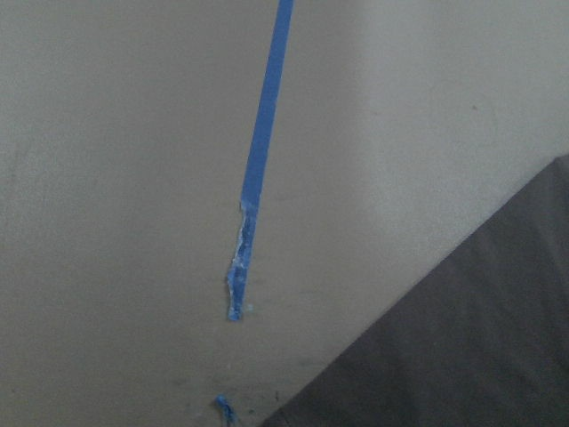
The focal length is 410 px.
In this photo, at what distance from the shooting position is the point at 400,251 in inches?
7.91

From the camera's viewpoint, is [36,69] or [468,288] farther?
[36,69]

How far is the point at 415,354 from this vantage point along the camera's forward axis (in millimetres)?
179

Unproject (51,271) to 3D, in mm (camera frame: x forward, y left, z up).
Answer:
(191, 108, -26)

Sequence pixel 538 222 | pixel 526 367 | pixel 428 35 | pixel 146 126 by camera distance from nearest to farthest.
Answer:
pixel 526 367
pixel 538 222
pixel 146 126
pixel 428 35

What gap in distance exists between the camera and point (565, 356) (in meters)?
0.180

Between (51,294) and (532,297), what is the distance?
0.221 m

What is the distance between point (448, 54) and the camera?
26.6cm

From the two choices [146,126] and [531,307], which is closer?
[531,307]

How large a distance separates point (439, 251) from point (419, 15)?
17.5 cm

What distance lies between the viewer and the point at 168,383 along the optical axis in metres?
0.171

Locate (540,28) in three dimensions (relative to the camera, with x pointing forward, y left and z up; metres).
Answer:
(0.281, -0.175, 0.128)

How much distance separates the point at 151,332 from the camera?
180 mm

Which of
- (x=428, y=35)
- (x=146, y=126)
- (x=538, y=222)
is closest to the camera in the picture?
(x=538, y=222)

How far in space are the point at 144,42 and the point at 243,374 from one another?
211 mm

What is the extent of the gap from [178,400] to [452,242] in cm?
14.5

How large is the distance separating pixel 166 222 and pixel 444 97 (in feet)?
0.579

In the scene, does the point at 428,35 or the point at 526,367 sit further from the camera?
the point at 428,35

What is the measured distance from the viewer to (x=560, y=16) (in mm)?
287

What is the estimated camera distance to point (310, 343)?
0.589 ft

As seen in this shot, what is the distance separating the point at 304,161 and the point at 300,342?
95mm

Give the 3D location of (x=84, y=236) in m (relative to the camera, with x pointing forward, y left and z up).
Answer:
(0.200, 0.097, -0.010)

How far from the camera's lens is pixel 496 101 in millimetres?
248
